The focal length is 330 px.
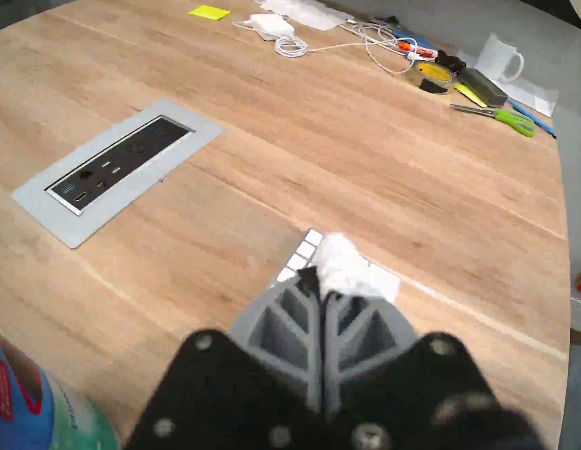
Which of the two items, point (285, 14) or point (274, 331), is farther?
point (285, 14)

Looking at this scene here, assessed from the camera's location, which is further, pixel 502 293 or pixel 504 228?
pixel 504 228

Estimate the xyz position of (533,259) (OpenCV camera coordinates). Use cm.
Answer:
(31.6, 5.1, 39.3)

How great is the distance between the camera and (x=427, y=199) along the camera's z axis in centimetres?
43.5

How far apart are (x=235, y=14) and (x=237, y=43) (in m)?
0.184

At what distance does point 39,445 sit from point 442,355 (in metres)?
0.154

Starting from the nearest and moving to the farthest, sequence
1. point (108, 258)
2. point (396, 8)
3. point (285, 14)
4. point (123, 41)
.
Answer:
point (108, 258) → point (123, 41) → point (285, 14) → point (396, 8)

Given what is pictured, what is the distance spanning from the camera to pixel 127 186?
14.93 inches

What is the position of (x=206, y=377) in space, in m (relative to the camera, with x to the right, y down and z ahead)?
(-0.018, 0.032, 0.072)

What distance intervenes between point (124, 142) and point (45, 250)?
0.171 metres

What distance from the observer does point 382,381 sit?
0.219 ft

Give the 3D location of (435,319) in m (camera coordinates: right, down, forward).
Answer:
(0.145, 0.098, 0.326)

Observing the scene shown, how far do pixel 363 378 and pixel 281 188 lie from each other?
348mm

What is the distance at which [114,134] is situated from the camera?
43.0cm

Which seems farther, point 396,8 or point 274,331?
point 396,8

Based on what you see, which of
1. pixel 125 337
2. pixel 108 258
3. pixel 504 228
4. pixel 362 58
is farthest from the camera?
pixel 362 58

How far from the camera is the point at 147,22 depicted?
2.202 ft

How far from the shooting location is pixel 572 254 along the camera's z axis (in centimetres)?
109.9

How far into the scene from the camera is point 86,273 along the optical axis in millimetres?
309

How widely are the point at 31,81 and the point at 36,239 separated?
33.6 centimetres

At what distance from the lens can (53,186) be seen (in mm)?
363

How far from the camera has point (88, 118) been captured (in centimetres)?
44.2

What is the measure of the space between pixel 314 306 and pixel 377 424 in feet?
0.161
